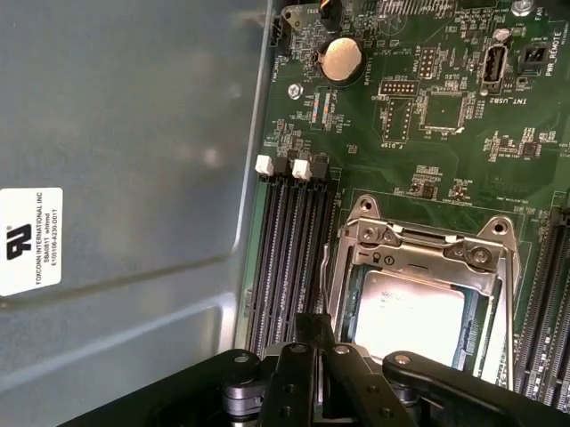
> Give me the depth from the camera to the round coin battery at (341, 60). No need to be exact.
Looks like 6 in.
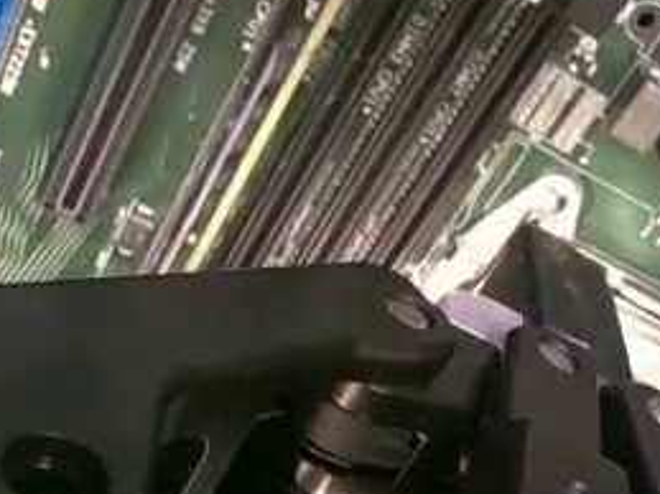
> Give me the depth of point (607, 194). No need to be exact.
Looks like 6 in.
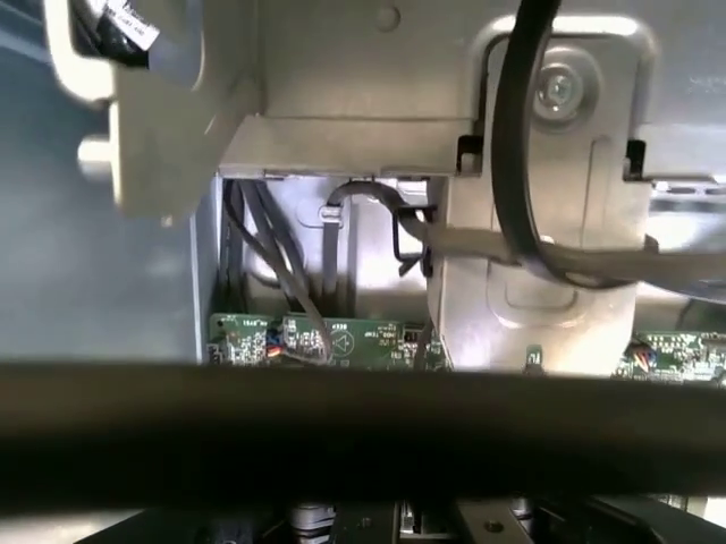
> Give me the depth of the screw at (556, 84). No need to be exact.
Looks like 4 in.
